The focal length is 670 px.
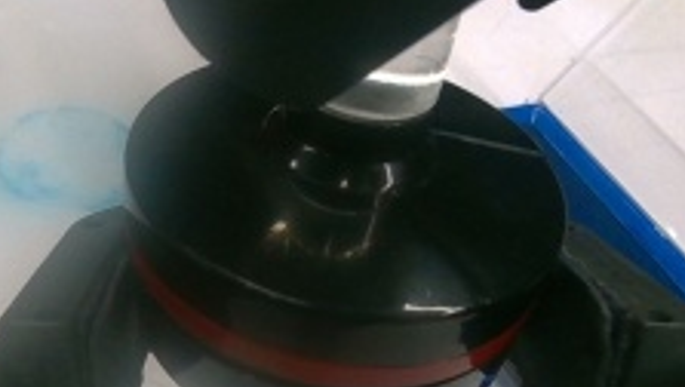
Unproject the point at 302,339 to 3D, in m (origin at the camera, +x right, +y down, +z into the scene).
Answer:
(-0.004, 0.016, 0.071)

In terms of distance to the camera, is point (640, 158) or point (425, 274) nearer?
point (425, 274)

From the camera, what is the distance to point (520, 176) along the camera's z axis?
0.298 feet

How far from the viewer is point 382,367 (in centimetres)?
7.4

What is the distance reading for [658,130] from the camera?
1.027ft

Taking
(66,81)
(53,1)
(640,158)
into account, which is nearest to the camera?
(66,81)

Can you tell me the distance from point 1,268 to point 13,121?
0.058m

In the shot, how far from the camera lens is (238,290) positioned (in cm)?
7.0

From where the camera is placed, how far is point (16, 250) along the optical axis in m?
0.171

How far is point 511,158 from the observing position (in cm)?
9.3

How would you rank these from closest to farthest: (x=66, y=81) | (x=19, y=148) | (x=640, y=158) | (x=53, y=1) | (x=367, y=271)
(x=367, y=271)
(x=19, y=148)
(x=66, y=81)
(x=53, y=1)
(x=640, y=158)

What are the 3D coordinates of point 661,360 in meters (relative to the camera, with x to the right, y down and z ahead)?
(0.033, 0.018, 0.073)

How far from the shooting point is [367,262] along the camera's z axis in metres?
0.074

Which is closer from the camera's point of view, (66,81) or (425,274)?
(425,274)

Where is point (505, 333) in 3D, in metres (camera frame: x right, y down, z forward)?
(0.019, 0.017, 0.080)

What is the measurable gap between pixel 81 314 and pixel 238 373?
0.020 metres

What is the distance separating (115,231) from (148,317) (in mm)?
13

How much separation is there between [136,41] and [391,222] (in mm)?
197

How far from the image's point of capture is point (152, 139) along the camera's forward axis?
3.34 inches

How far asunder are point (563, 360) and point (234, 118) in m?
0.051

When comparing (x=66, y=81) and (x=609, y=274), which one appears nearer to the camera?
(x=609, y=274)

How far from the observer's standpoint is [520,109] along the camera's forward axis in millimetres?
261
